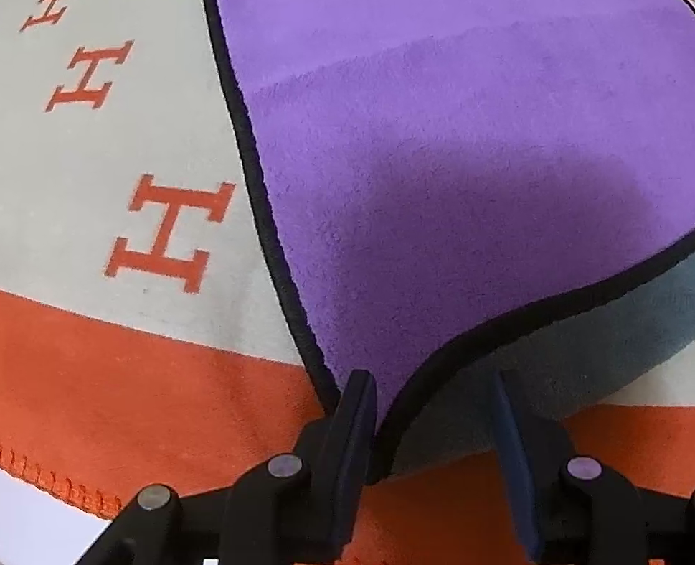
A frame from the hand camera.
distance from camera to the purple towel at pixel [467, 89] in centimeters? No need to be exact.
About 17 centimetres
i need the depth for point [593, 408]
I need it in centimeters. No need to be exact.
About 14 centimetres
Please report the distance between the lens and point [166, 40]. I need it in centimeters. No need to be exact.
About 19 centimetres
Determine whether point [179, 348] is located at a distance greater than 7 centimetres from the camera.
Yes
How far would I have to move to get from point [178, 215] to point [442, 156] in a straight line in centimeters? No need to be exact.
About 11 centimetres
